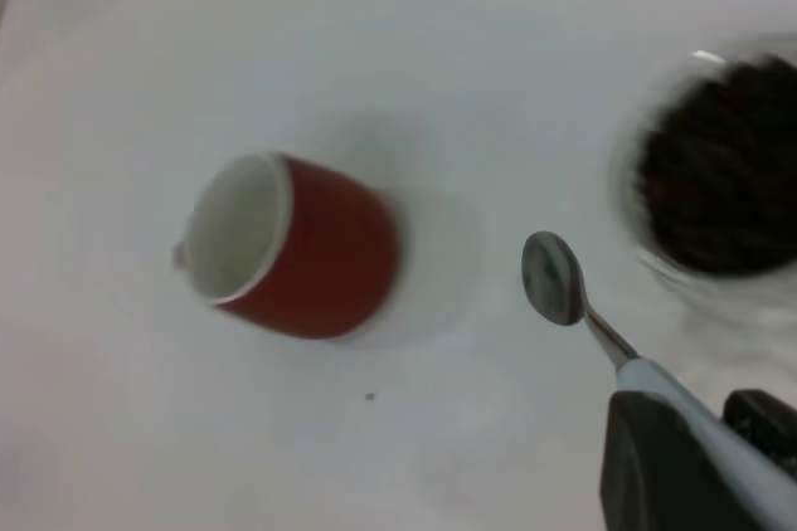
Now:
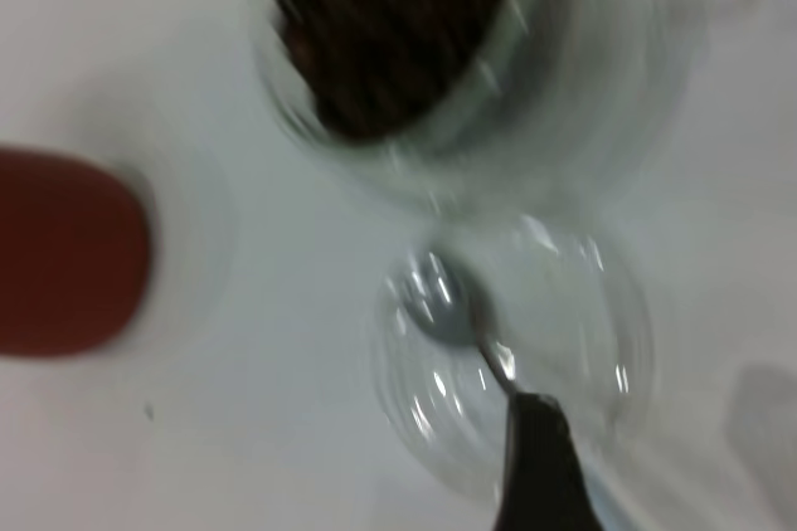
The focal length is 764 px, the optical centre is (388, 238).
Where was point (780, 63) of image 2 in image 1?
out of view
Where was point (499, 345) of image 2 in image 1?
hidden
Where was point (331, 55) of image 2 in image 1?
[677, 193]
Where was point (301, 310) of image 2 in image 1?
[536, 354]
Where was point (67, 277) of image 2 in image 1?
[348, 280]
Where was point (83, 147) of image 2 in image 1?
[343, 160]
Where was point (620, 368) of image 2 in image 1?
out of view
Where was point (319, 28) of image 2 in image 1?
[671, 168]
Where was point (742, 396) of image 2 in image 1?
out of view
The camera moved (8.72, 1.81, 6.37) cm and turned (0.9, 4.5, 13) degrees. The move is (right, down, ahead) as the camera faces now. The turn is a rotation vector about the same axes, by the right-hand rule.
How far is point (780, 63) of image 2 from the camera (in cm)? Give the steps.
In image 1: out of view, so can't triangulate
Depth by eye ≈ 20.5 cm
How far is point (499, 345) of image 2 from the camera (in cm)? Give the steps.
In image 1: hidden, so can't triangulate
Depth by eye ≈ 24.9 cm
